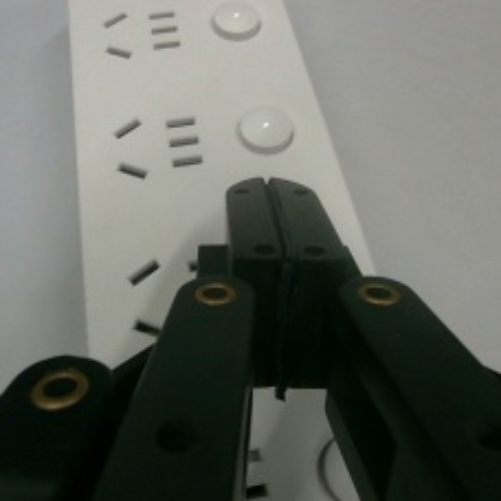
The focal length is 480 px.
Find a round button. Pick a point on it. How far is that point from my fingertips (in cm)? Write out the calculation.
Where the fingertips would meet: at (275, 250), depth ≈ 11.2 cm
Round button: at (238, 23), depth ≈ 14.6 cm
Ahead = object depth − fingertip depth = 14.6 − 11.2 = 3.4 cm
Right of the fingertips ≈ -0.8 cm
Down from the fingertips ≈ -6.9 cm
Straight-line distance = √(ahead² + right² + down²) = √(3.4² + (-0.8)² + (-6.9)²) = 7.7 cm
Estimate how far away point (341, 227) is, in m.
0.106
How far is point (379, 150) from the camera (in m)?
0.165
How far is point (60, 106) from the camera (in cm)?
17.2
